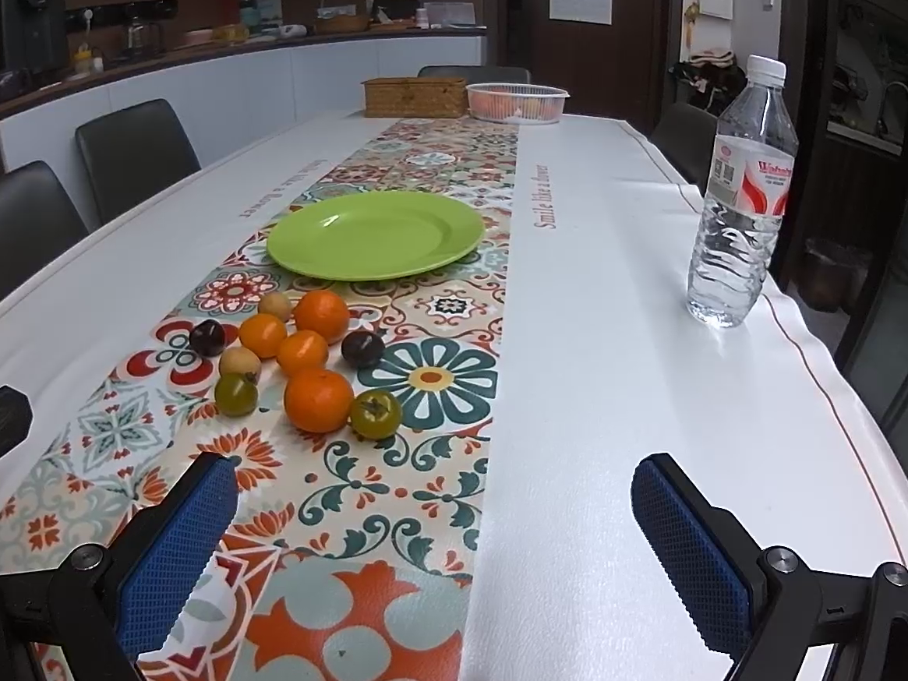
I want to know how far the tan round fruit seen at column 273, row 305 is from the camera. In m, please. About 0.357m.
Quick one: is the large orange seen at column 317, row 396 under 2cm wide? No.
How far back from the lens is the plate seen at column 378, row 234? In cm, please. About 49.7cm.
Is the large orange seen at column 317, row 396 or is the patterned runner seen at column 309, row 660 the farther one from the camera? The large orange.
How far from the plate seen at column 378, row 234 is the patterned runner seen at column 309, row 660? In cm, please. About 40.9cm.
